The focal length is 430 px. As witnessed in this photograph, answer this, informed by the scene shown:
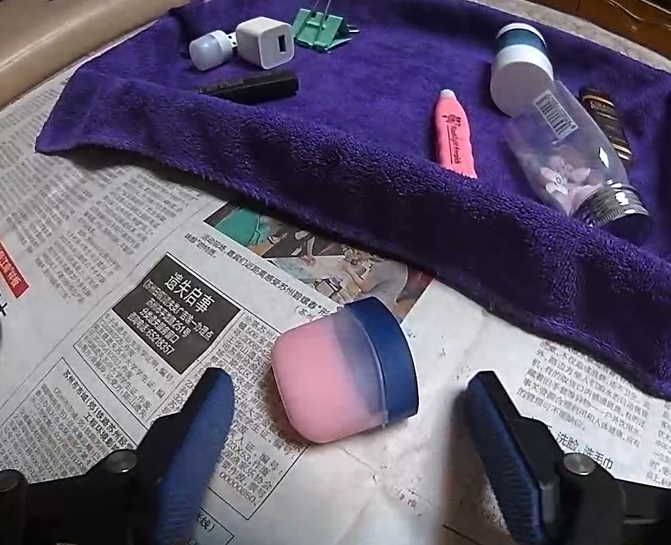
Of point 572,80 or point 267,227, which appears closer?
point 267,227

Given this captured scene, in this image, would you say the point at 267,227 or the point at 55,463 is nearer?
the point at 55,463

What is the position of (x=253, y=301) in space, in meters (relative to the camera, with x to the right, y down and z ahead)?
(-0.028, 0.010, 0.144)

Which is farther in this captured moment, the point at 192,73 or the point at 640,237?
the point at 192,73

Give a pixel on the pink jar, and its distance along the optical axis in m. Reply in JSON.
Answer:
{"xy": [342, 382], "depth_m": 0.106}

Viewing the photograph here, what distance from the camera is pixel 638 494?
0.06m

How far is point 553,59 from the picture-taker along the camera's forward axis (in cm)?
23.8

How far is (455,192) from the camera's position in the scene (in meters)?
0.13

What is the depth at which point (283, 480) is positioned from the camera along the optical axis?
0.354 ft

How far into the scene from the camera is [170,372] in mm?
128

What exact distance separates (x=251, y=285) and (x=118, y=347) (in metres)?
0.05

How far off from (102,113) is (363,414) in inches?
7.37

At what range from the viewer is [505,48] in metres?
0.20

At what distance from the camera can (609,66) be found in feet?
0.72

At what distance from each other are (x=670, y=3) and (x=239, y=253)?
6.854ft

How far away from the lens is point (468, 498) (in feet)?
0.34

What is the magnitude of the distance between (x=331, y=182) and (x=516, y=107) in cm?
12.7

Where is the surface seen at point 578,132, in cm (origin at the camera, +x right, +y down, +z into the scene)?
(9.7, -5.6, 14.4)
